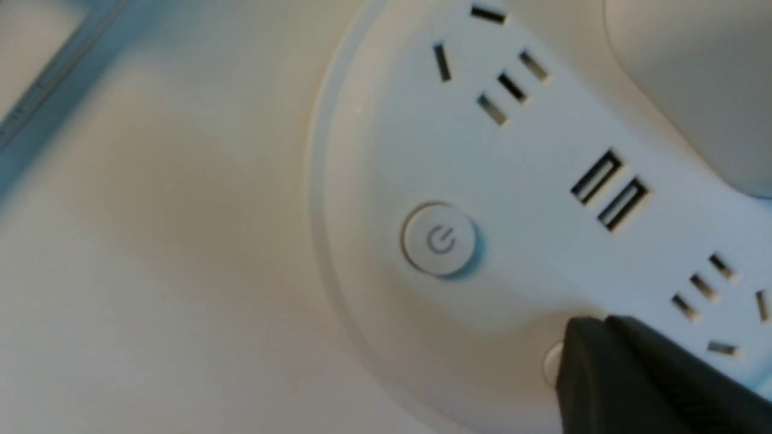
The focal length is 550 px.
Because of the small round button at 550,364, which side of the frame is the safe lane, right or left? left
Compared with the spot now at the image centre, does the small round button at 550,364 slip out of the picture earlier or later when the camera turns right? later
